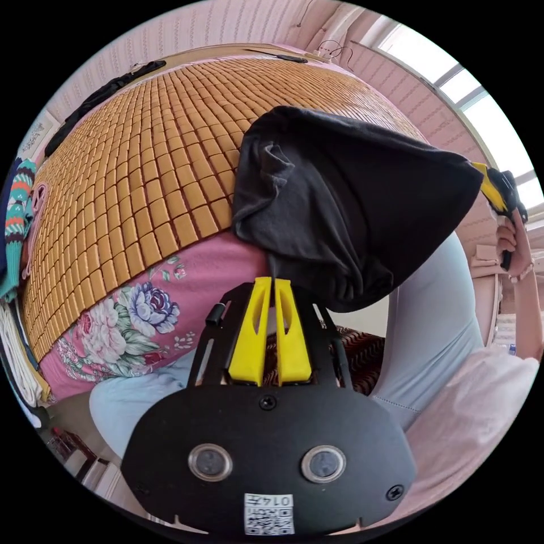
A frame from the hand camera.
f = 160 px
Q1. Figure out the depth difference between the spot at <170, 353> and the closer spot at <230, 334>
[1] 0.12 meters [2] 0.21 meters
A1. 1

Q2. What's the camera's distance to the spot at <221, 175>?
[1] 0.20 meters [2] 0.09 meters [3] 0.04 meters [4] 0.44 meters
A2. 1

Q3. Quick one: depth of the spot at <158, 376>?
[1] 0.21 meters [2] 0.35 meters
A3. 1

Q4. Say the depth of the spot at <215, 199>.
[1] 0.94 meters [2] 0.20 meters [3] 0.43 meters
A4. 2

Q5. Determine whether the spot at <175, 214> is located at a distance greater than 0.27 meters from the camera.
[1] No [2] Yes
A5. 1

